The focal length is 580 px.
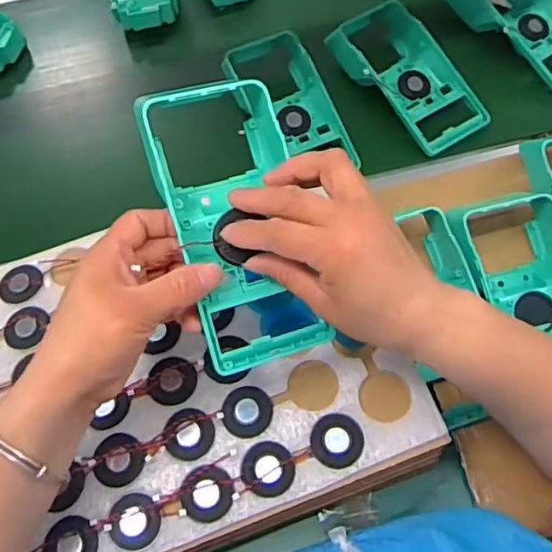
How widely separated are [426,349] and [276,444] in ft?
0.40

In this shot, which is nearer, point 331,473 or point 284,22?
point 331,473

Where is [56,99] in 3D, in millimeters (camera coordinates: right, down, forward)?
(-328, -264, 870)

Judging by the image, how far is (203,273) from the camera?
1.099 feet

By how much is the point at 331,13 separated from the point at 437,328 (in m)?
0.55

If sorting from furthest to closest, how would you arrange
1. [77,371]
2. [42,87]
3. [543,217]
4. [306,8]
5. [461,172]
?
[42,87] > [306,8] > [461,172] > [543,217] > [77,371]

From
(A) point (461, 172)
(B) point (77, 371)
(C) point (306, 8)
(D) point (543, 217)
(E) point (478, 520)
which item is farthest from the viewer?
(C) point (306, 8)

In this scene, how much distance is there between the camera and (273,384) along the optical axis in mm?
399

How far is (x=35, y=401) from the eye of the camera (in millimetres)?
299

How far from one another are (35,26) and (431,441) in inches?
30.60

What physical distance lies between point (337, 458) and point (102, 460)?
0.507ft

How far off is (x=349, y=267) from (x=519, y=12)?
54.2 centimetres

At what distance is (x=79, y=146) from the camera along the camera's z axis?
36.06 inches

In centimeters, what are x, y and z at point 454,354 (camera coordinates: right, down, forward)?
(10.1, 4.4, 32.9)

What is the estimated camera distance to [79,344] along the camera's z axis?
302 mm

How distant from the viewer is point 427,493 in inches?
17.13

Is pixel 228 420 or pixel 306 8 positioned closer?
pixel 228 420

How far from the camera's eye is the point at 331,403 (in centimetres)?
39.1

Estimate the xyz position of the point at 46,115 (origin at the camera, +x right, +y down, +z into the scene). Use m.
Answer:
(-0.345, -0.241, 0.873)

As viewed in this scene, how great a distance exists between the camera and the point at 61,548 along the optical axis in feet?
1.19

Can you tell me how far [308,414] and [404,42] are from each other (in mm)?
461

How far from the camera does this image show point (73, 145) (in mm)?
911

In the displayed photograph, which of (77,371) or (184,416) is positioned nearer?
(77,371)
